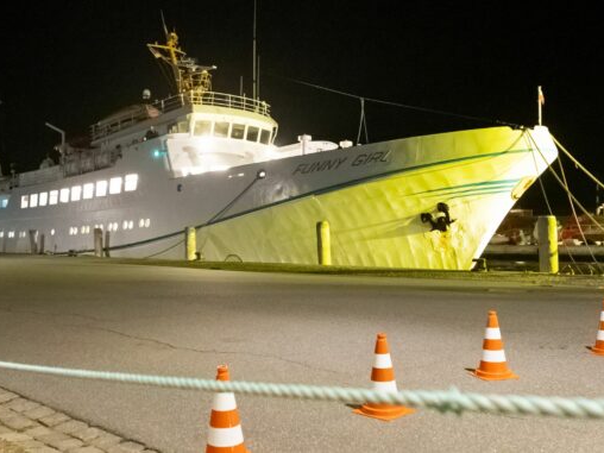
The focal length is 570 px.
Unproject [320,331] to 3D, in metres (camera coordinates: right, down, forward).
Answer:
(0.22, 1.27, 6.98)

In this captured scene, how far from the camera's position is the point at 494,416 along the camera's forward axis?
3882mm

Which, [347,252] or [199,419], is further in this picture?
[347,252]

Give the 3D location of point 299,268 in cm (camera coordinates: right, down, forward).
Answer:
(-8, 110, 1518)

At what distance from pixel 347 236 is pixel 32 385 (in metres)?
11.6

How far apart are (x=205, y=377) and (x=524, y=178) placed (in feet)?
39.6

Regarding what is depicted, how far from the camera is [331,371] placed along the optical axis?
506 cm

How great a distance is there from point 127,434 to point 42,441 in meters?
0.52

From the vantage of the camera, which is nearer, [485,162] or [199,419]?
[199,419]

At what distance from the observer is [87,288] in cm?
1216

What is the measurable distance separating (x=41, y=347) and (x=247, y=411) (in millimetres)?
3357

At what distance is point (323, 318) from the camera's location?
798 cm

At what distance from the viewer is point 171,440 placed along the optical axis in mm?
3533

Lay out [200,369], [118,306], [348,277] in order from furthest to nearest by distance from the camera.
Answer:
[348,277] → [118,306] → [200,369]

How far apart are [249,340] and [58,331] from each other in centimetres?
266

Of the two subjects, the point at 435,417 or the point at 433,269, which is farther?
the point at 433,269

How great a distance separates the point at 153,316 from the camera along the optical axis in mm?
8284

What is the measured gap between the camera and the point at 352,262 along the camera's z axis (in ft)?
52.8

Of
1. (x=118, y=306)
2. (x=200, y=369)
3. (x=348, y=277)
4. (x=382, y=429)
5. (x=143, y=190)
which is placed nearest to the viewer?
(x=382, y=429)

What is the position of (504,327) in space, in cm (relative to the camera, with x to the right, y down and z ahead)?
(247, 123, 709)

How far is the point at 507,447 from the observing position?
3.32m

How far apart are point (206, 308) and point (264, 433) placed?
5.52 m

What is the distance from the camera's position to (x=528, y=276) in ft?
42.7
